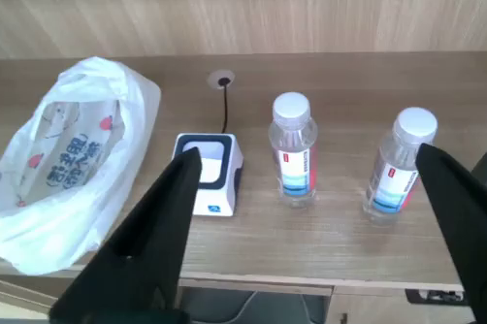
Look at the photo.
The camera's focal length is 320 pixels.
- To decrease the gap between the bottle @ column 293, row 131 and the white scanner by moving only the bottle @ column 293, row 131, do I sweep it right or left in the image?
- left
- Is it true or false that the bottle @ column 293, row 131 lies on the side of the white scanner opposite the right?
- false
